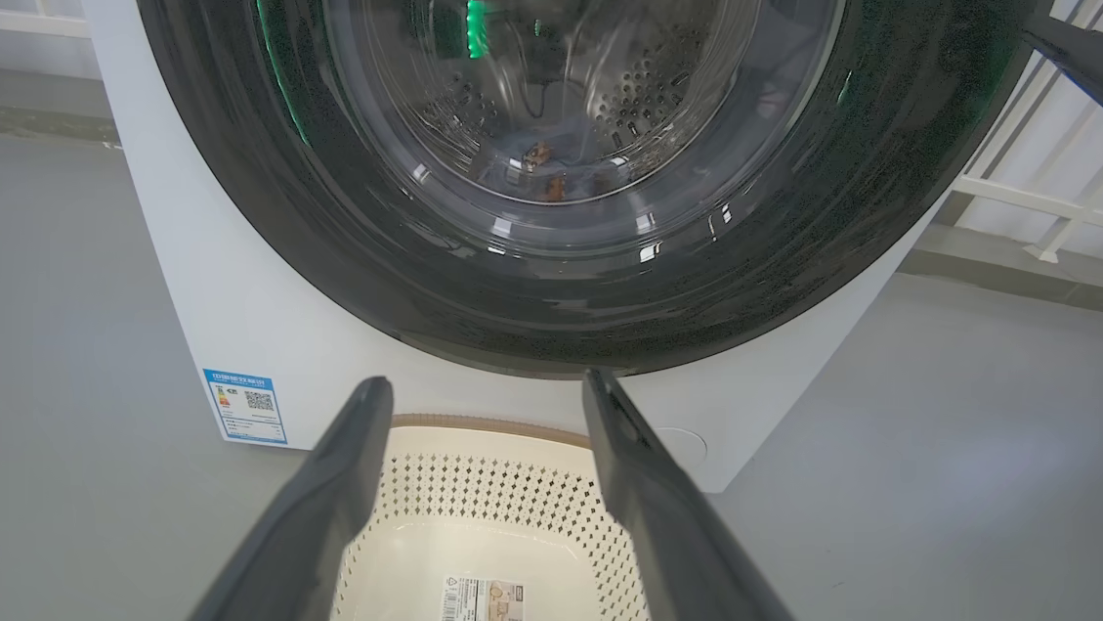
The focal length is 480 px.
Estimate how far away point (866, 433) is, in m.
0.71
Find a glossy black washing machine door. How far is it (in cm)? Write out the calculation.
Location: (267, 204)
Opposite edges: (211, 169), (959, 169)
Size in the image = 959 - 211 = 748 px
True size ≈ 45.6 cm
Depth = focal length × true size / size in the image = 480 × 45.6 / 748 = 29.3 cm
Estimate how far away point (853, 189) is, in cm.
28.7
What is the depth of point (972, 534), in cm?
58.3
